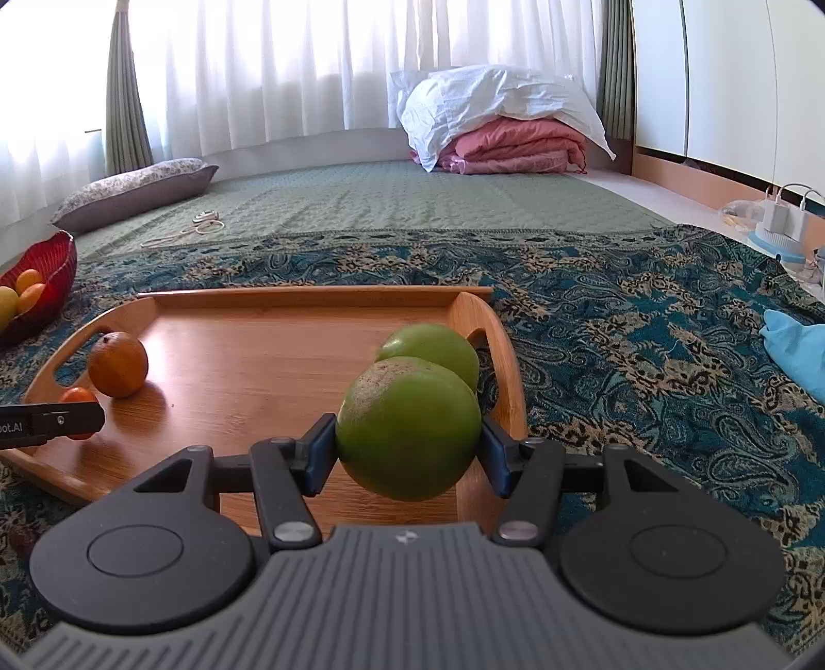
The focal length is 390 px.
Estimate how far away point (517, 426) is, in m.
0.172
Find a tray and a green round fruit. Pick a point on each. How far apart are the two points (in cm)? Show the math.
Tray: pixel (245, 366), depth ≈ 27.0 cm
Green round fruit: pixel (408, 429), depth ≈ 10.8 cm
Offset in the image plane ≈ 12.3 cm
Depth offset = 27.0 − 10.8 = 16.2 cm
Distance = √(offset in the image plane² + depth offset²) = √(12.3² + 16.2²) = 20.3 cm
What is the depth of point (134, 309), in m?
0.323
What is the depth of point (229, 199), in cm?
101.2
